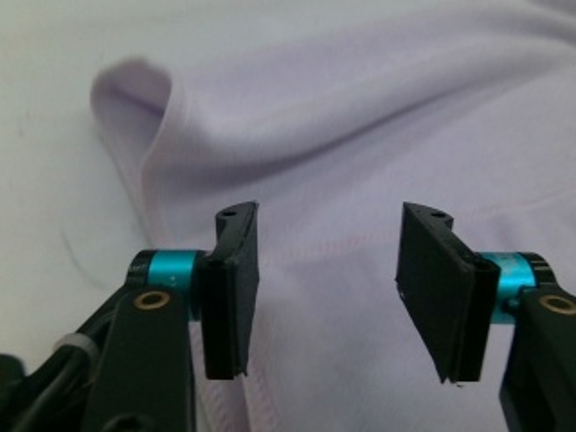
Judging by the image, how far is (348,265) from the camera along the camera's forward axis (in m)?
0.149

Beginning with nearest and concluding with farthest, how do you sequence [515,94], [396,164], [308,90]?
[396,164]
[308,90]
[515,94]

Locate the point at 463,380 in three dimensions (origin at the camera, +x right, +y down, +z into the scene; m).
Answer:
(0.033, 0.031, 0.074)

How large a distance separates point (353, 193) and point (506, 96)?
0.445 ft

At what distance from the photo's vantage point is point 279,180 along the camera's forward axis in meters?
0.167

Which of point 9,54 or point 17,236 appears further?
point 9,54

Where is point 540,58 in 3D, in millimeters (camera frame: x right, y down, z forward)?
(172, -107, 261)

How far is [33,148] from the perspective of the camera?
0.162 meters

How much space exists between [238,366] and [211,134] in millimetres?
89

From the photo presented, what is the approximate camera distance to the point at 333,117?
0.187 metres

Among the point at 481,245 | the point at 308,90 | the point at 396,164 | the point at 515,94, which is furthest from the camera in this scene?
the point at 515,94

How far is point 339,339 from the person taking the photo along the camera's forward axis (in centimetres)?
13.2

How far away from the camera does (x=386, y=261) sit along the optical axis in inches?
6.01

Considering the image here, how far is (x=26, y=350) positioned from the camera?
11.7 cm

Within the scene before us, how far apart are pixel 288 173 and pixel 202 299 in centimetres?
10.1

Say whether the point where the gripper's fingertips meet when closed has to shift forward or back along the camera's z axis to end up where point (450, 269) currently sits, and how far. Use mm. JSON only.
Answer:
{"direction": "back", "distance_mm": 36}

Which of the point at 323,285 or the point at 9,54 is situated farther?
the point at 9,54

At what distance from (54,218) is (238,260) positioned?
10.3cm

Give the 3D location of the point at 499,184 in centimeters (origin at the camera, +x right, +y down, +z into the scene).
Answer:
(10.3, -1.5, 18.8)

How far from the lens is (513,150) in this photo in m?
0.205

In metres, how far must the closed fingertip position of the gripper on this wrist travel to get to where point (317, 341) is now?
0.038

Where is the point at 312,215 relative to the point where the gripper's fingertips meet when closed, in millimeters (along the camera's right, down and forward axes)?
(-1, -8, 48)

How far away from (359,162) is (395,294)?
0.065m

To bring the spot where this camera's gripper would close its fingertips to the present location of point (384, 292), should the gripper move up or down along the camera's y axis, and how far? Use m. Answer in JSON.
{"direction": "down", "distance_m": 0.021}

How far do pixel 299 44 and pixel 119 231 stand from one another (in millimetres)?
154

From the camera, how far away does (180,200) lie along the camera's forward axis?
14.9 centimetres

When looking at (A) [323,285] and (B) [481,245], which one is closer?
(A) [323,285]
